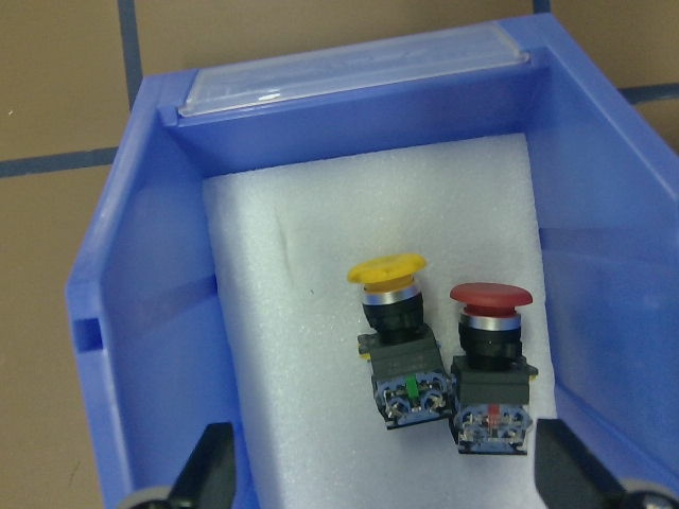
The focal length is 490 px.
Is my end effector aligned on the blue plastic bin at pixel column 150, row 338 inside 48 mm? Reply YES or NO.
NO
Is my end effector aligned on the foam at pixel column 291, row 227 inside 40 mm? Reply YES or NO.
NO
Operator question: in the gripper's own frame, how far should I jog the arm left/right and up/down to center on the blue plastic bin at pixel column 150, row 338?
You'd move 8.8 cm left and 2.1 cm up.
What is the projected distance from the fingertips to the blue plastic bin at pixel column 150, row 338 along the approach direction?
That'd be 3.5 cm.
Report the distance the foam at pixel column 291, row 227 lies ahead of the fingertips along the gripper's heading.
Looks like 11.3 cm.
